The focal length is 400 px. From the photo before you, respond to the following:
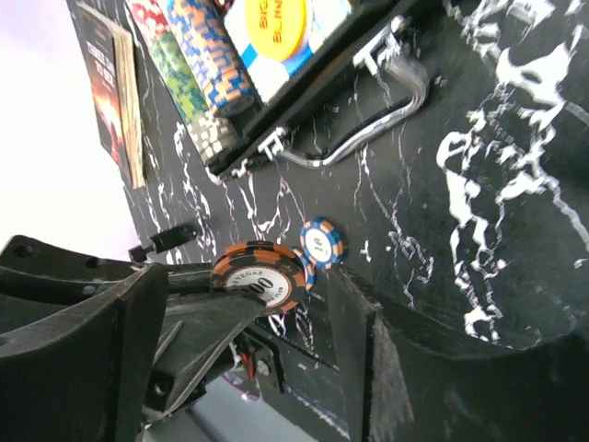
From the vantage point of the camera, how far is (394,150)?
0.803ft

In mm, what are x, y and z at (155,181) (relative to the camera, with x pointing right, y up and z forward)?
(-191, 54, 536)

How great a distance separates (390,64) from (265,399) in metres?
0.450

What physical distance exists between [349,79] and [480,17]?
0.244 feet

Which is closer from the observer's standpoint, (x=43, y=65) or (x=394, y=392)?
(x=394, y=392)

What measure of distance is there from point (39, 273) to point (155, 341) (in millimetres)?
78

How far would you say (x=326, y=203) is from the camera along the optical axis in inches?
11.95

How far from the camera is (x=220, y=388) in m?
0.622

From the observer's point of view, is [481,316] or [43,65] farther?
[43,65]

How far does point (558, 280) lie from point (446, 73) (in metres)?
0.116

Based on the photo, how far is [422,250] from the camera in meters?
0.254

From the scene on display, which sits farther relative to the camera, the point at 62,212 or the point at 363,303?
the point at 62,212

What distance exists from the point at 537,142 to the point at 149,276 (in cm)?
17.7

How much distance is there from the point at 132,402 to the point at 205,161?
23.7cm

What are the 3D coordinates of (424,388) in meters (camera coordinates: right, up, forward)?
(0.020, -0.025, 0.062)

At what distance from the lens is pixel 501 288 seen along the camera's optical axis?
22.5cm

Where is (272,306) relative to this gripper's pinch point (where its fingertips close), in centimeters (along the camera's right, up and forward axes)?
(0.9, -1.7, 2.3)

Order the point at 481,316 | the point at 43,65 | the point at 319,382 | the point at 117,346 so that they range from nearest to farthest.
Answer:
the point at 117,346, the point at 481,316, the point at 319,382, the point at 43,65

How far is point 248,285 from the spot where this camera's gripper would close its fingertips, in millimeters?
17

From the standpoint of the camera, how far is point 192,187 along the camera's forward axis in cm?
46.0

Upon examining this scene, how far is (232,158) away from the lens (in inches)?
12.24

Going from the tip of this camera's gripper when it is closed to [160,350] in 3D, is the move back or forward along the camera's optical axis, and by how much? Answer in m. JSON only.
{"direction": "forward", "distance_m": 0.023}

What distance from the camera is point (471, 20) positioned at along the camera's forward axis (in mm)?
190

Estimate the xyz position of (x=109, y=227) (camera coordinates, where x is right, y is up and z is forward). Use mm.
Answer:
(-331, -12, 690)

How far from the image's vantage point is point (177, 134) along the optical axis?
443 millimetres

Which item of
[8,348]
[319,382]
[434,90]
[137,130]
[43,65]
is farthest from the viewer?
[43,65]

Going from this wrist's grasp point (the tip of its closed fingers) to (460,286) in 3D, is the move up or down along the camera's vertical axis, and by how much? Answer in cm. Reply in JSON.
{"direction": "down", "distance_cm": 2.0}
